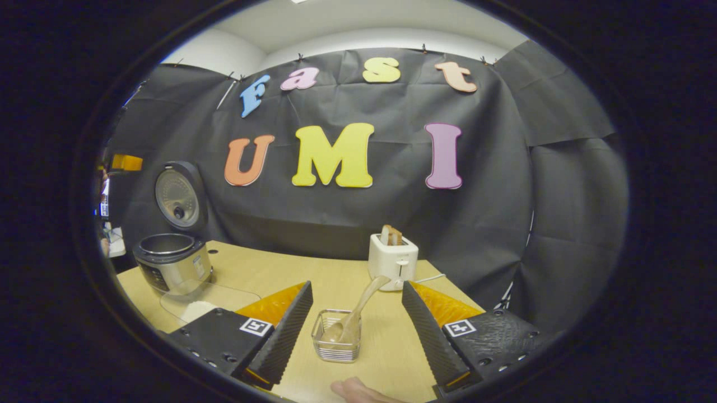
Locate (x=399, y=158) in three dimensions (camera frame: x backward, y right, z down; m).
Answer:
(-0.691, 0.173, -0.269)

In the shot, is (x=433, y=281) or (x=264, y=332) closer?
(x=264, y=332)

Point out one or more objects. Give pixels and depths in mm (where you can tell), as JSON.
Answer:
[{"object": "clear container", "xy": [208, 299]}, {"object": "counter", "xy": [279, 274], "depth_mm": 607}]

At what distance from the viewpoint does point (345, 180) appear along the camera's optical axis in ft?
2.44

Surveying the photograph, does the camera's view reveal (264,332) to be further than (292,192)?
No

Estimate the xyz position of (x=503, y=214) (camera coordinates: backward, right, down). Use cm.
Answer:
(-59.1, 61.0, -1.6)

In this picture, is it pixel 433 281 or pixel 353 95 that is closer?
pixel 433 281

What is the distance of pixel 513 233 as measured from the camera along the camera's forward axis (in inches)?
22.71

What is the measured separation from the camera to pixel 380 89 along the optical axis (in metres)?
0.67

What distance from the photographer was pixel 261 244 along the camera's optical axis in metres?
0.83

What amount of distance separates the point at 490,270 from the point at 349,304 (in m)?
0.61

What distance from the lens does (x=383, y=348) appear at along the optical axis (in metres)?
0.27

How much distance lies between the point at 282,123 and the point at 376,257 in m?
0.88

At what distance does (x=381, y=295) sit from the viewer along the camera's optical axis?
501 mm

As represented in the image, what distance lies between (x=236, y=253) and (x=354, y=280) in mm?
615

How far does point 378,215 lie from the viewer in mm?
734

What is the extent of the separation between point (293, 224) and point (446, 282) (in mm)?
677

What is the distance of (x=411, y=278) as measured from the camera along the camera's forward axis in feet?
1.66
